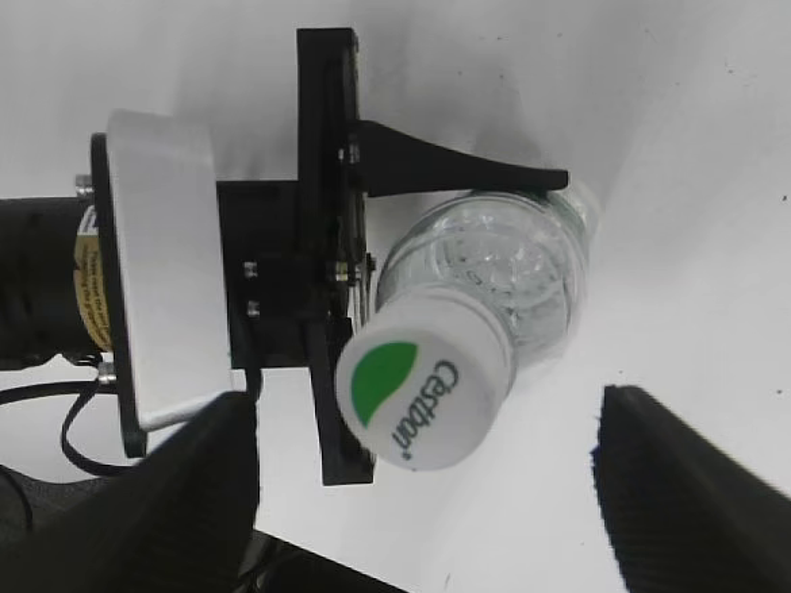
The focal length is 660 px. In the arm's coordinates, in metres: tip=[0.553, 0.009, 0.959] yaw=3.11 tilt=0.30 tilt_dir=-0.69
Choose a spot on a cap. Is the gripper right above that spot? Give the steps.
Cap: at (426, 382)
Where the gripper would land: (435, 426)
Gap right in the image ≈ -0.001 m
Gap up in the image ≈ 0.009 m
Image right, in the arm's axes = (cos(yaw), sin(yaw)) = (cos(3.11), sin(3.11)) = (-1.000, 0.032)
Image up, in the arm's axes = (-sin(yaw), cos(yaw)) = (-0.032, -1.000)
Move = gap right × image right + gap up × image up = -0.001 × (-1.000, 0.032) + 0.009 × (-0.032, -1.000) = (0.001, -0.009) m
New position = tip + move = (0.553, 0.009) + (0.001, -0.009) = (0.554, 0.000) m
Length of the move = √(0.001² + (-0.009)²) = 0.009 m
Lined up (within 0.02 m)? 0.009 < 0.02, so yes
